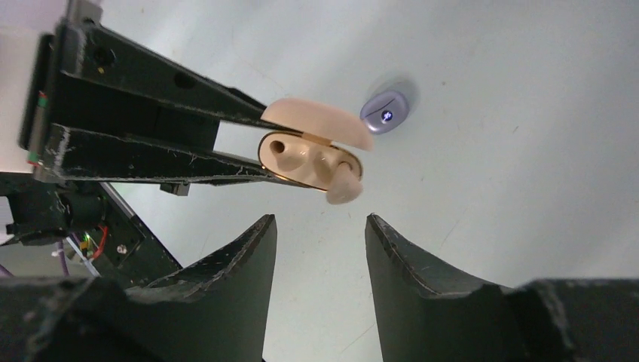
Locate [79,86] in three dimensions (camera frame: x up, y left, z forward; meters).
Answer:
(0.040, 0.101, 0.134)

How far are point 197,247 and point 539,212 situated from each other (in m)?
0.47

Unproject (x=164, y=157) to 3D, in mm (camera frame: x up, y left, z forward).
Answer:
(12, 75, 154)

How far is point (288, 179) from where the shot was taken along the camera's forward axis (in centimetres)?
16.6

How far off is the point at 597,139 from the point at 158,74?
18.21 inches

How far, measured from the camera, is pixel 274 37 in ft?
1.55

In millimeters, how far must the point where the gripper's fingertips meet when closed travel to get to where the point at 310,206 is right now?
309

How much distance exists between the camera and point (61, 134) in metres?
0.13

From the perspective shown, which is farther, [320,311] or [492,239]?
[320,311]

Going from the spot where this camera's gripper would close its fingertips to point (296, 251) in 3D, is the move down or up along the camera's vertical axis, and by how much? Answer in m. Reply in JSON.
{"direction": "down", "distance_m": 0.081}

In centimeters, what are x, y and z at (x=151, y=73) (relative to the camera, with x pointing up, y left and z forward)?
(4.8, 7.5, 14.2)

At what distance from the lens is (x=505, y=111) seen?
0.40 metres

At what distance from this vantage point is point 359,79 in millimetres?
444

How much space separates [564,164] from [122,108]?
452mm

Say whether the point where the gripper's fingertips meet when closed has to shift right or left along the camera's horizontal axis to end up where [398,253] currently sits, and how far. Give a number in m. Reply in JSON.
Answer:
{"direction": "right", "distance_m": 0.023}

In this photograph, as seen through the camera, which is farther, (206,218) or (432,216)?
(206,218)

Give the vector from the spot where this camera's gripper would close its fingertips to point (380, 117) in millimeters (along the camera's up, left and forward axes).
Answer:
(100, -75, 262)

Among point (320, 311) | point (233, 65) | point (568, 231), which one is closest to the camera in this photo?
point (568, 231)

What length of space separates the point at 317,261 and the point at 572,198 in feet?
1.07

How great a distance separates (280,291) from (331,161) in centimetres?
35.6

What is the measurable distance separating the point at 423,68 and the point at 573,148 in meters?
0.20

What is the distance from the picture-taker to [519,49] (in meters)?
0.40

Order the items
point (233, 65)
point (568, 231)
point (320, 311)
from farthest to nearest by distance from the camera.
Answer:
point (233, 65) → point (320, 311) → point (568, 231)

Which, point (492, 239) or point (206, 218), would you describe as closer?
point (492, 239)

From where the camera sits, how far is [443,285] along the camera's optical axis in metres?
0.07

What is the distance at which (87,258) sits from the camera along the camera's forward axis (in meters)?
0.54

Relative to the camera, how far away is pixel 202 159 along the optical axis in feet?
0.53
